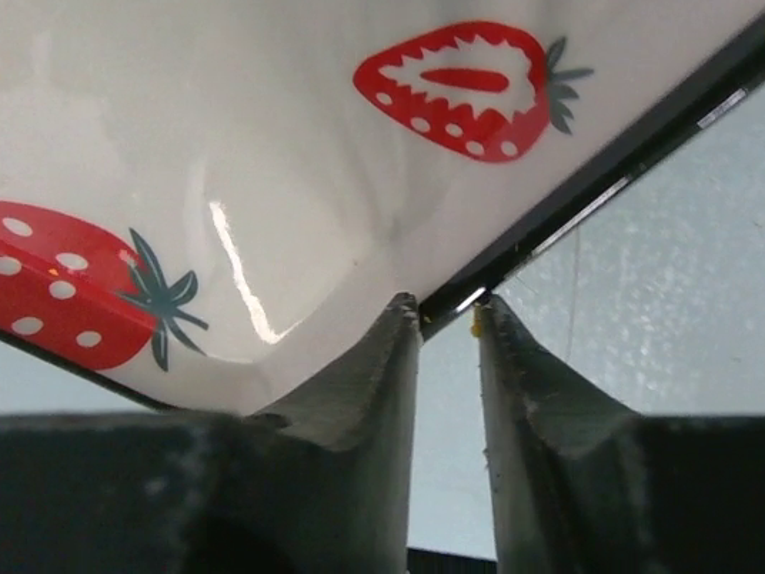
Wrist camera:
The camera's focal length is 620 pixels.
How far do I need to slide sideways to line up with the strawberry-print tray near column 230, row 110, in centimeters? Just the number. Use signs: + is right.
-5
